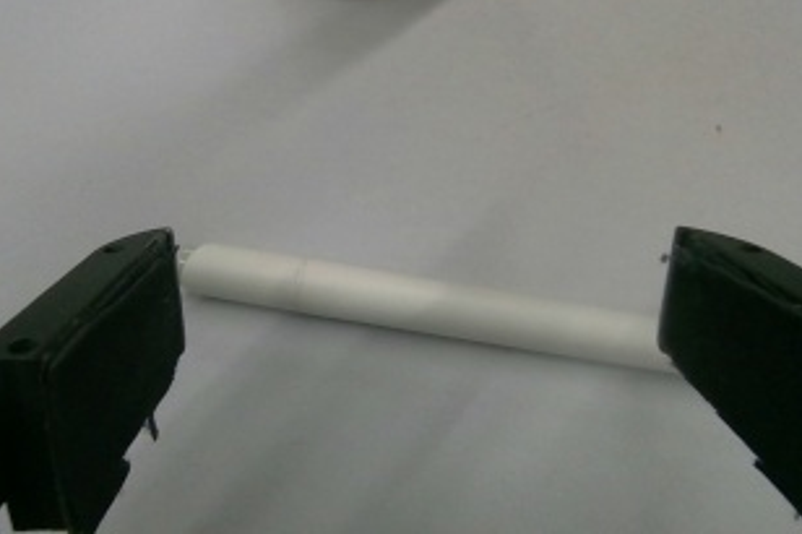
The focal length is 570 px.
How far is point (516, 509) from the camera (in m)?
0.12
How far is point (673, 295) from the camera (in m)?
0.09
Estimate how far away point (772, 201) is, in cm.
16.0
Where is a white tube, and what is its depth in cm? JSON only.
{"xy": [337, 293], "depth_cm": 12.9}
